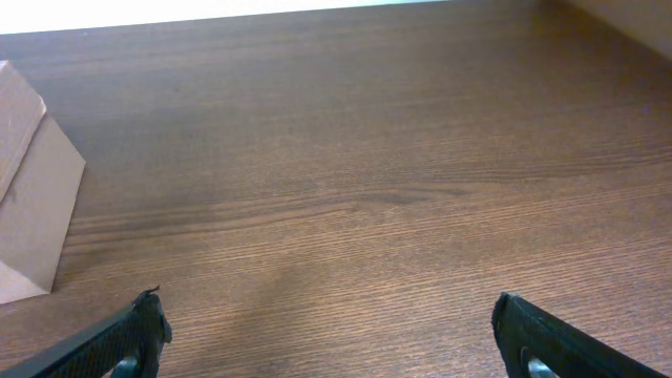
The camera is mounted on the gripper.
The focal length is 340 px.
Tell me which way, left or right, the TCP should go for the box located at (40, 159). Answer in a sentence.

Aligning the TCP with the box requires a shift to the left.

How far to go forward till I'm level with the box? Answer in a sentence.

The axial distance from the jaws to the box is 0.168 m.

